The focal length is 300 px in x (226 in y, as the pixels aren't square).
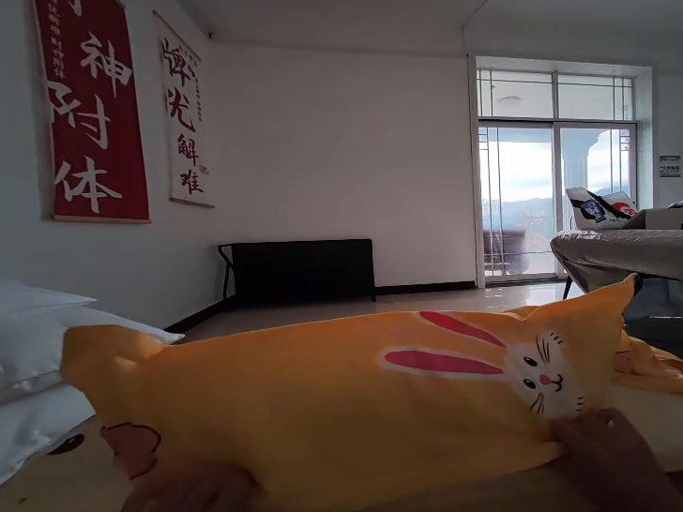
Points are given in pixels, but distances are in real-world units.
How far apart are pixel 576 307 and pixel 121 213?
6.657ft

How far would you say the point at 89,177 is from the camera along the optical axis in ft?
5.279

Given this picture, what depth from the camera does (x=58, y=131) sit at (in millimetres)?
1441

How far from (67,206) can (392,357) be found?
5.646ft

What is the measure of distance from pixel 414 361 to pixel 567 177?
17.980ft

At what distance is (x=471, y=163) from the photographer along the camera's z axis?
2.462 meters

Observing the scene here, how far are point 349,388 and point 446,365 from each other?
0.106 metres

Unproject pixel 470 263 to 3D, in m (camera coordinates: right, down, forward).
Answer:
(1.206, 0.106, 2.653)

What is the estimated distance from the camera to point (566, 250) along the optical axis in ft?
4.831

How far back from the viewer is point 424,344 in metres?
0.340

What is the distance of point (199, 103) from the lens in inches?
92.64

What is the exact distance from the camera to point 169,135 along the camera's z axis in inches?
82.33

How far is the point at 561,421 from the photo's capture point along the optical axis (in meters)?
0.298

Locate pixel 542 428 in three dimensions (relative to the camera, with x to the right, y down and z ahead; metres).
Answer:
(0.214, 0.245, 0.297)

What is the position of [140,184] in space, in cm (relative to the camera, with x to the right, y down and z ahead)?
(-103.4, -51.4, 188.2)

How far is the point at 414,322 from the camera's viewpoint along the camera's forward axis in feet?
1.171

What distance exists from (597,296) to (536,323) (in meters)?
0.095
